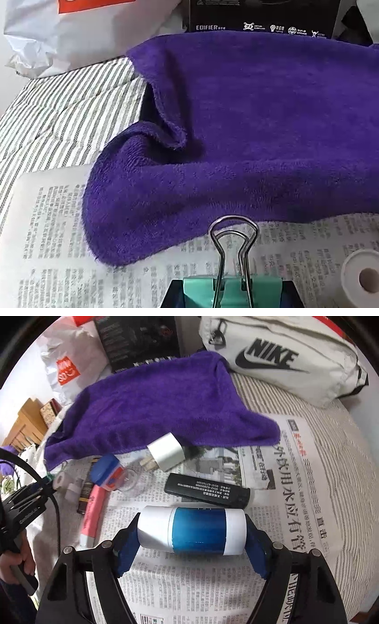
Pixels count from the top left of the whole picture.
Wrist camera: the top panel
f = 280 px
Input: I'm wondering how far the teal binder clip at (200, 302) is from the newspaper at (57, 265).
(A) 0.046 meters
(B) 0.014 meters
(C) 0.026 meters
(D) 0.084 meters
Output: D
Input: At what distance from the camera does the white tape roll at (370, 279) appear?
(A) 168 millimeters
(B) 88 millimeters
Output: B
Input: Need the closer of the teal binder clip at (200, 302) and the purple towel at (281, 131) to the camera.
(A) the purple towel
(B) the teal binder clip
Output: B
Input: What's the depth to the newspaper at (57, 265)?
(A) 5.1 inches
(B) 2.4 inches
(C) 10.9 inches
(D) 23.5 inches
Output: A
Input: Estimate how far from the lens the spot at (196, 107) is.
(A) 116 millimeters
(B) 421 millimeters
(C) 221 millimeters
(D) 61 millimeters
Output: C
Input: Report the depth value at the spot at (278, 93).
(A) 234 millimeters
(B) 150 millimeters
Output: A
